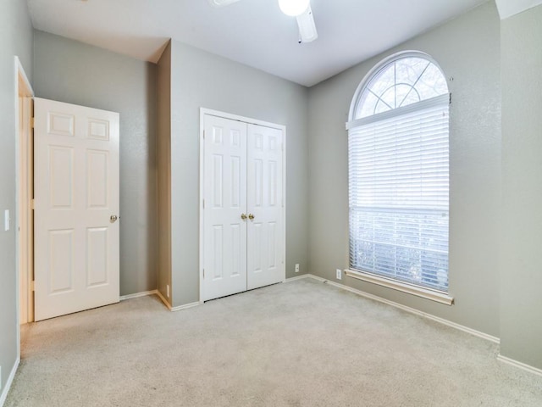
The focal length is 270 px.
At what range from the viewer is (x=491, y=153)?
222 cm

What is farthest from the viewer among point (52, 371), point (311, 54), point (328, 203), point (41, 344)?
point (328, 203)

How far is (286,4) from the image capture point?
1.62m

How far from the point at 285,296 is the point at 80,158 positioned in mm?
2699

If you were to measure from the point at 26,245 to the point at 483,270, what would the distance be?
4.14 metres

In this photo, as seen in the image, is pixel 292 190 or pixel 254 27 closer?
pixel 254 27

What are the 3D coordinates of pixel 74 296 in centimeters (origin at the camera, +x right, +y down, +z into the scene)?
(-200, 95, 271)

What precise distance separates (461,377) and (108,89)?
13.5ft

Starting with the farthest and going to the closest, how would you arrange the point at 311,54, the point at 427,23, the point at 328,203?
the point at 328,203 → the point at 311,54 → the point at 427,23

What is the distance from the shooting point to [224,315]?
8.82ft

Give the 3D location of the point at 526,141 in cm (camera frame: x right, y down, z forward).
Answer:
(177, -43, 184)

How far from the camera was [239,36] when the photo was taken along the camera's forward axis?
274 centimetres

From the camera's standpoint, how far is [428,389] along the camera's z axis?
1.63 meters

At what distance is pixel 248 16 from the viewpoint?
7.95 feet

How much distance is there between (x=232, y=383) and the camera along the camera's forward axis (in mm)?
1684

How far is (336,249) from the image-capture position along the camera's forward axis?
3.59 meters

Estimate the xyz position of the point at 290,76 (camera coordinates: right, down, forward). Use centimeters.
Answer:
(27, -174, 365)

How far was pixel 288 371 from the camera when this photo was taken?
1.80m

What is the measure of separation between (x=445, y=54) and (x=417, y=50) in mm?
296

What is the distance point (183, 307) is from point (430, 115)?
321 cm

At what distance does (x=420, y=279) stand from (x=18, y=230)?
3518 millimetres

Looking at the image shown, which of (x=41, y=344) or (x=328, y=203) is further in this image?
(x=328, y=203)

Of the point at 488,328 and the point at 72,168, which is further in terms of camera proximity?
the point at 72,168
